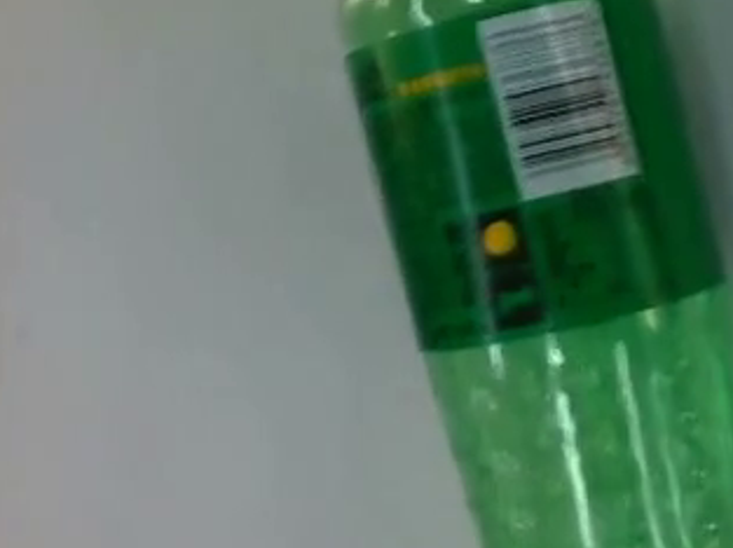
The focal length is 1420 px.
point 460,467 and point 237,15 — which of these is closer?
point 460,467

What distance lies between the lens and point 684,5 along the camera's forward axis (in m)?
0.301

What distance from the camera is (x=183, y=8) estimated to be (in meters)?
0.346

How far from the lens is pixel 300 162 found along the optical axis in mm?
338

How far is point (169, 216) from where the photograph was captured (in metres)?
0.354

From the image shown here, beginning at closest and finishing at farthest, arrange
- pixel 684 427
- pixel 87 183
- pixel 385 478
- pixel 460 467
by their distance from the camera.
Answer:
pixel 684 427 < pixel 460 467 < pixel 385 478 < pixel 87 183

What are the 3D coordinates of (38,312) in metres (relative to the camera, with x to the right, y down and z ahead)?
(-0.083, 0.010, 0.371)

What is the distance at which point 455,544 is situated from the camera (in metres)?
0.334

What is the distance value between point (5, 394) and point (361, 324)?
0.101m

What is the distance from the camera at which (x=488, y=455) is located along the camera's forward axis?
0.279 metres

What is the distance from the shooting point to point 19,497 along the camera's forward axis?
14.91 inches

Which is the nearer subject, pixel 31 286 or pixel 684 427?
pixel 684 427

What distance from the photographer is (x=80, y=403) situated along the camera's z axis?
14.53 inches

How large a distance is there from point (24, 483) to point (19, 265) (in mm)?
57

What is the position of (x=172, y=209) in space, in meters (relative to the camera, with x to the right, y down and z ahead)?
(-0.047, -0.016, 0.353)

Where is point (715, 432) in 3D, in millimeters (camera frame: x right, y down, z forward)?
(67, 31, 272)

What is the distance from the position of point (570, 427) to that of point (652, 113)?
6.2 centimetres

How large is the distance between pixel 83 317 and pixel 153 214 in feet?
0.110

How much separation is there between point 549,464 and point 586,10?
87 millimetres

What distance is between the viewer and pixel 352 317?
33.8 centimetres

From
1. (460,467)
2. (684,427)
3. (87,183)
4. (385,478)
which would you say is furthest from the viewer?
(87,183)

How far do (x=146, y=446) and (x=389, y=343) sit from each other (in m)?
0.072
